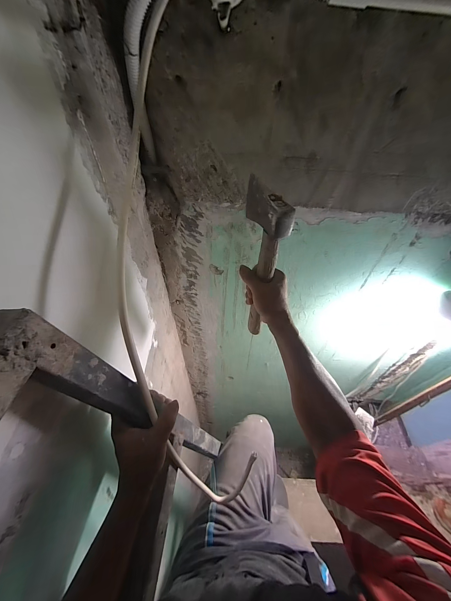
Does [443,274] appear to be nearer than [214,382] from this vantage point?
Yes

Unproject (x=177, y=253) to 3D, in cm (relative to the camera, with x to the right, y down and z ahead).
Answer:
(-12.3, -12.1, 57.7)

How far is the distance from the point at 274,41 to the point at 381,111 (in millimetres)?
187

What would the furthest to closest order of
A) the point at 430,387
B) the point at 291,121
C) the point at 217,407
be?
the point at 217,407 > the point at 430,387 > the point at 291,121

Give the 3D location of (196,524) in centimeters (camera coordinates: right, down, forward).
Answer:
(-6.3, 48.3, 48.9)

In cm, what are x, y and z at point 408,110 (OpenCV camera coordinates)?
(27.5, -28.6, 34.2)

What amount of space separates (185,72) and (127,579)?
67.9cm

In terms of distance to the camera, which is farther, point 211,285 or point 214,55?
point 211,285

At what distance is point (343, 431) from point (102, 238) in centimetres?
45.6

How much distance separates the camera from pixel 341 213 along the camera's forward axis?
460mm

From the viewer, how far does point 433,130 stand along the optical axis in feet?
1.176

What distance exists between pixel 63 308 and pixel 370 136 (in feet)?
1.682

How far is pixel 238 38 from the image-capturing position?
0.303 meters

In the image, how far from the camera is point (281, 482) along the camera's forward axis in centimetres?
113.4

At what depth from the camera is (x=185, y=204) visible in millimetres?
481

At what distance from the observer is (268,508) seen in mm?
546

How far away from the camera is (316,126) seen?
1.192 feet

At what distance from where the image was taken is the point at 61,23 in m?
0.246

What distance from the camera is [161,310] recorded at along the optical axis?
633mm

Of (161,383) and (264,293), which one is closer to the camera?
(264,293)

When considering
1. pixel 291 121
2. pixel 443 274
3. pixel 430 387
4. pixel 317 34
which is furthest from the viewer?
pixel 430 387

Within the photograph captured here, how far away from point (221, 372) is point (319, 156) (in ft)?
2.985
